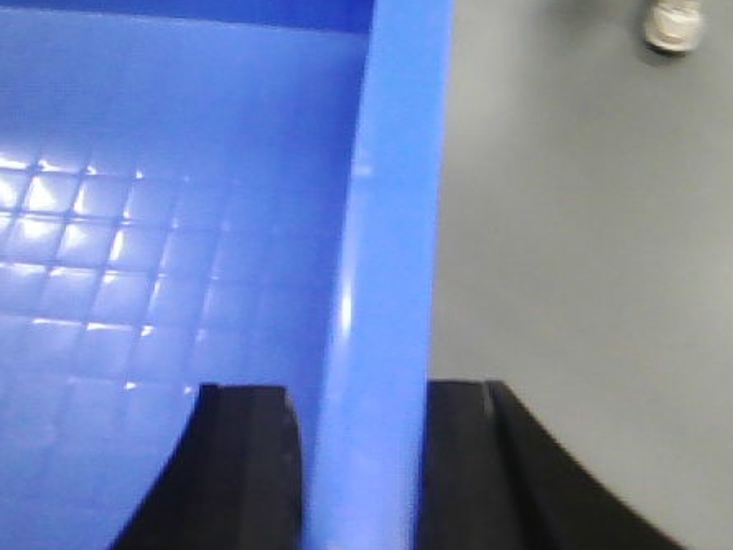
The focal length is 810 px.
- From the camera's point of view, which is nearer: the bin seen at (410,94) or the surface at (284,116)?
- the bin seen at (410,94)
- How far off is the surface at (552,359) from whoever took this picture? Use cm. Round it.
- 135cm
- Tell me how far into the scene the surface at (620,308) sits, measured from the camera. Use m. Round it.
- 1.40m
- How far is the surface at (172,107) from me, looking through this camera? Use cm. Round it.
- 33cm
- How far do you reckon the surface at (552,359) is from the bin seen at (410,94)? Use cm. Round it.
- 122cm
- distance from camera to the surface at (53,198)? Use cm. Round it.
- 31cm
